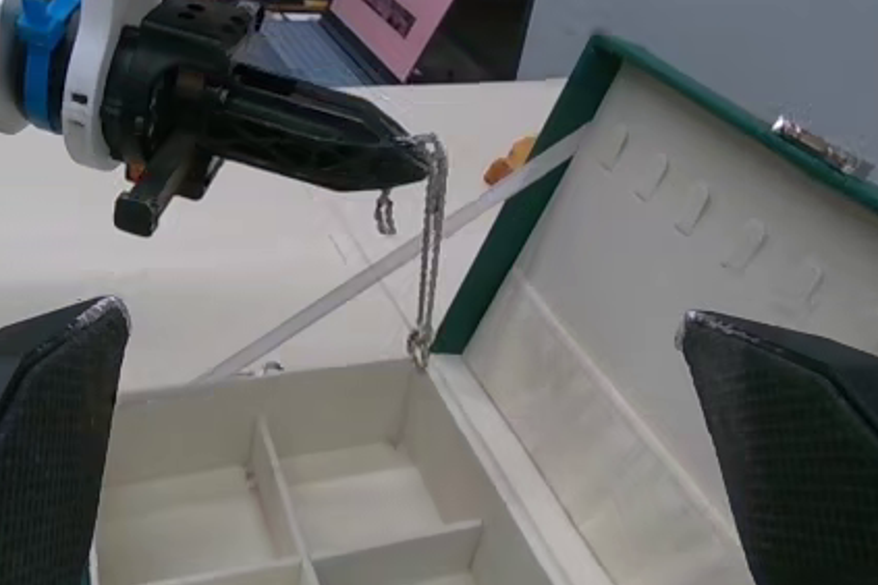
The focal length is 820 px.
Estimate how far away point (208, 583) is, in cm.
30.8
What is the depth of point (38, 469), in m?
0.072
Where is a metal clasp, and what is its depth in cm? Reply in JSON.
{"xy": [847, 162], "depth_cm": 24.2}
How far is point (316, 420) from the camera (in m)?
0.389
